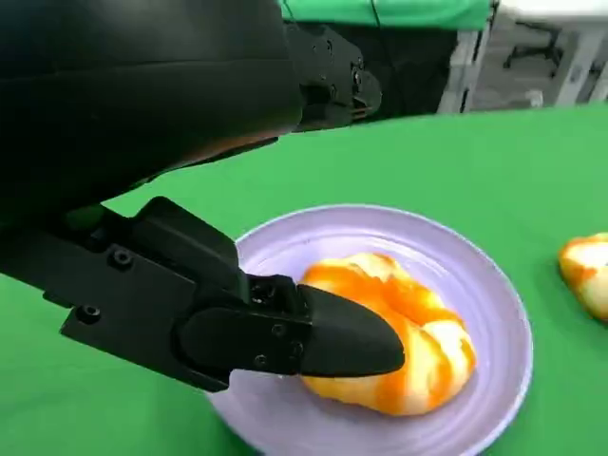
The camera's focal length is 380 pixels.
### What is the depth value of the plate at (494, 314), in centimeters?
22.5cm

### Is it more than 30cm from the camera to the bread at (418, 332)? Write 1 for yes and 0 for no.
0

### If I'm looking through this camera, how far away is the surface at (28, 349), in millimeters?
237mm

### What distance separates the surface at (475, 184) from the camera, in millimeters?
366mm

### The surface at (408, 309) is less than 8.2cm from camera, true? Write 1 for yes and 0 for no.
0

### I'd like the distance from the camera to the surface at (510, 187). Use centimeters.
36.0cm

